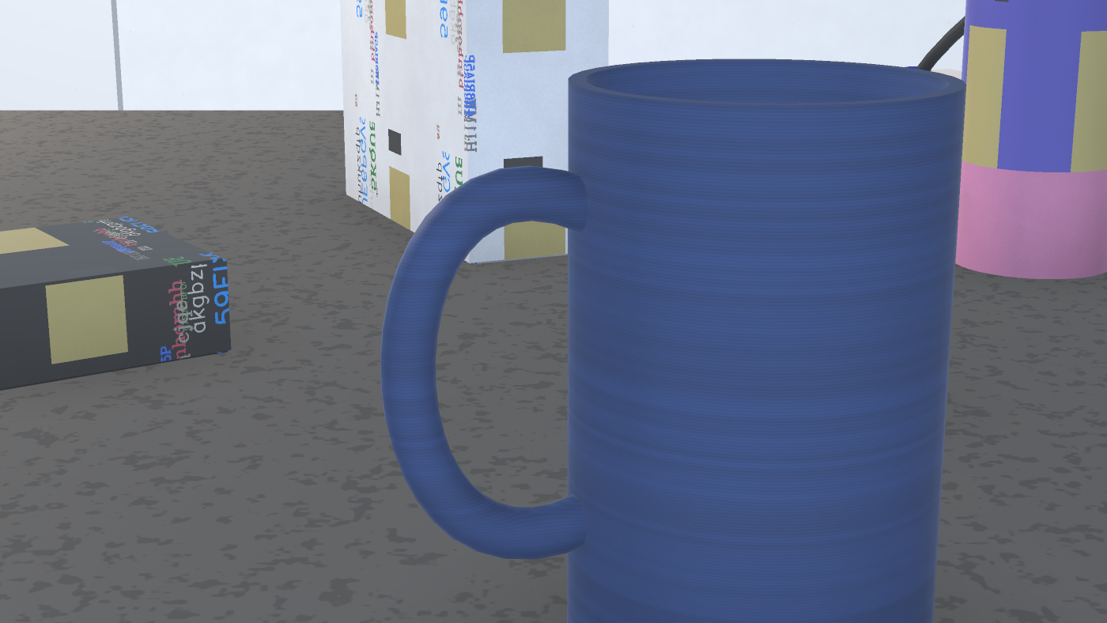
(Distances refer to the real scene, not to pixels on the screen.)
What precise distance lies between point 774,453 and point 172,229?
18.48 inches

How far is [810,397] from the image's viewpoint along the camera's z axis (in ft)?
0.932

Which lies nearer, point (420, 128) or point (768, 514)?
point (768, 514)

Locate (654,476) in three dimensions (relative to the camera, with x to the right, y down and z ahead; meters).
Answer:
(0.018, 0.029, 0.294)

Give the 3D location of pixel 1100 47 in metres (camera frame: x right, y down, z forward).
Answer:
(0.196, -0.095, 0.601)

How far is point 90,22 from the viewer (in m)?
2.669

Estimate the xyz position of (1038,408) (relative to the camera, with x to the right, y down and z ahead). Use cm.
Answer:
(13.6, 2.7, 47.0)

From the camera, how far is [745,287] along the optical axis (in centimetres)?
28.0

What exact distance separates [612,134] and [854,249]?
0.149 ft

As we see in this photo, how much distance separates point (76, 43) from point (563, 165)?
220.0 cm

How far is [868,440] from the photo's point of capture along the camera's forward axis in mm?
290

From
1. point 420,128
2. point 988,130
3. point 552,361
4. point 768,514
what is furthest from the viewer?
point 420,128

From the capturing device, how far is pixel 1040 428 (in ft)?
1.486

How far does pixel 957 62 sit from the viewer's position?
148.63 inches

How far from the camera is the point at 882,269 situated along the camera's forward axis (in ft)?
0.927

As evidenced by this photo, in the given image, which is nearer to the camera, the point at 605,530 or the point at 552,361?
the point at 605,530

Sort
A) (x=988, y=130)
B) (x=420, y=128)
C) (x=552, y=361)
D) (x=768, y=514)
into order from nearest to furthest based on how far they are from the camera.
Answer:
(x=768, y=514), (x=552, y=361), (x=988, y=130), (x=420, y=128)

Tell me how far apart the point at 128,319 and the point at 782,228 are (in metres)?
0.281

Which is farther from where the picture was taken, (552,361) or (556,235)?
(556,235)

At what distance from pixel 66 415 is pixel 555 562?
6.69 inches

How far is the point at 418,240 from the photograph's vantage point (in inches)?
11.48

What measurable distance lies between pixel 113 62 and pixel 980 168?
2261 mm

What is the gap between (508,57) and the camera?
0.629m
